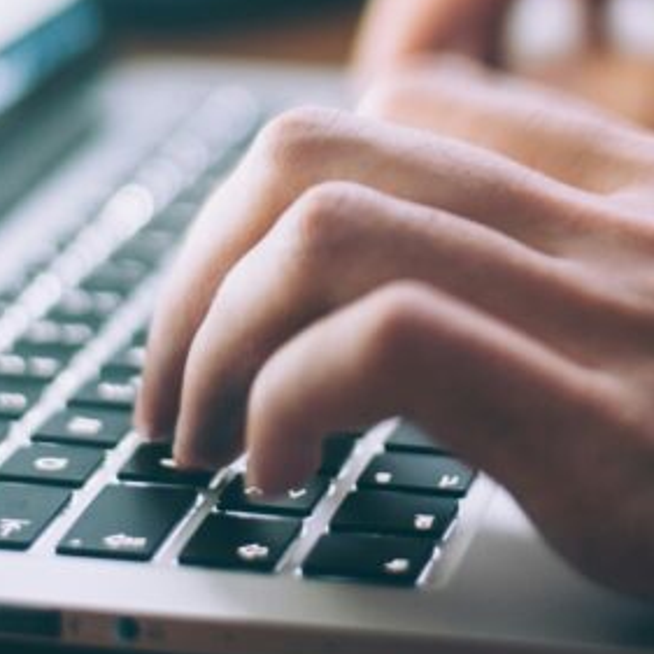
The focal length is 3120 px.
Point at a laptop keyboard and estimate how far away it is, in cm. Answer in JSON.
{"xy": [73, 417], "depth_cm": 49.8}
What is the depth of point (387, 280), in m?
0.448
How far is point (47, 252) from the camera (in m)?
0.581
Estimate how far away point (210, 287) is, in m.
0.471
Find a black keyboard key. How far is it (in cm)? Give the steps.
Location: (371, 559)
Opposite edges: (308, 559), (431, 559)
Size in the image = 431 - 308 = 123 px
Physical size ≈ 1.8 cm
Distance = focal length * physical size / size in the image = 3120 * 1.8 / 123 = 45.7 cm
